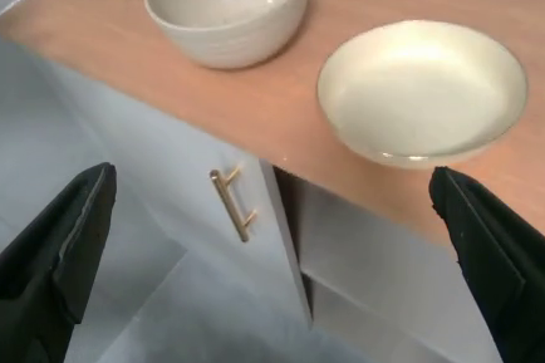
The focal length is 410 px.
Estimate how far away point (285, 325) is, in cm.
98.2
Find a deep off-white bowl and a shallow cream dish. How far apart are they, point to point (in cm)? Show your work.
Deep off-white bowl: pixel (227, 8), depth ≈ 39.6 cm
Shallow cream dish: pixel (423, 88), depth ≈ 30.1 cm
Difference in the image plane ≈ 17.9 cm
Depth difference = 39.6 - 30.1 = 9.5 cm
Straight-line distance = √(difference in the image plane² + depth difference²) = √(17.9² + 9.5²) = 20.3 cm
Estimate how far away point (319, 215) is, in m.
0.650
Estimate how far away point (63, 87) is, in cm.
63.2
